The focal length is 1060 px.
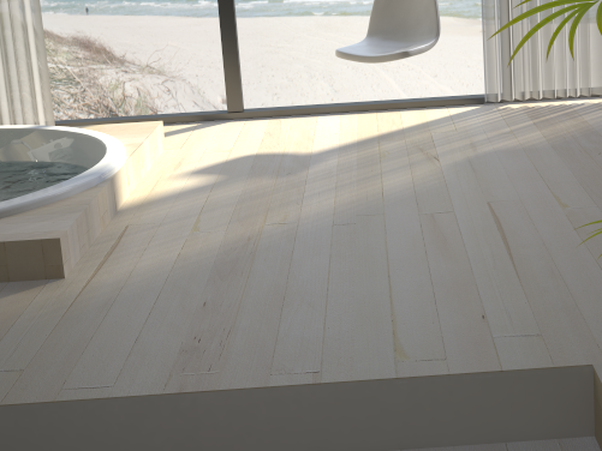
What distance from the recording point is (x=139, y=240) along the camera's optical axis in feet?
11.6

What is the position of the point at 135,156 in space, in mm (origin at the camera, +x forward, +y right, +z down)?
(4209, -642, -272)

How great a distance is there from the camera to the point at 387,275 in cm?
302

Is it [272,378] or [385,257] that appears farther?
[385,257]

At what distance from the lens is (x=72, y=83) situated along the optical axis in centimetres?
1500

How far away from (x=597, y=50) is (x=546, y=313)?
8.84ft

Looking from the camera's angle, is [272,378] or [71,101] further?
[71,101]

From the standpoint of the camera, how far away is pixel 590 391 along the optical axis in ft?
7.82

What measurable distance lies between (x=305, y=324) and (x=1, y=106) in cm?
298

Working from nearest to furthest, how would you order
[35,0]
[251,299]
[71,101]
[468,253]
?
[251,299], [468,253], [35,0], [71,101]

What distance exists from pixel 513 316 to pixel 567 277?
30cm

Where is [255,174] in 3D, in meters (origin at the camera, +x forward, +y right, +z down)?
(4.23, -0.18, -0.20)

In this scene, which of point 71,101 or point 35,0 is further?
point 71,101

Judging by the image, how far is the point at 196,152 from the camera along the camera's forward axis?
4.67 m

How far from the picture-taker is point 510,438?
2427mm

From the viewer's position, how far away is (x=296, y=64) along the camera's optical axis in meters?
15.5

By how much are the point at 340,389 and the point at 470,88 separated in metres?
13.4

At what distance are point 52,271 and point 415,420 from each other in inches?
51.5

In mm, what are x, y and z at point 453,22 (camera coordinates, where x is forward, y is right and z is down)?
(15106, 2203, -2941)

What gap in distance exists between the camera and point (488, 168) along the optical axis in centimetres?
403

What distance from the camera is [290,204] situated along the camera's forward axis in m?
3.79

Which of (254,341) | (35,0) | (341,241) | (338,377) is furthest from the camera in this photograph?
(35,0)

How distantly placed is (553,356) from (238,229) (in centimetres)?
140
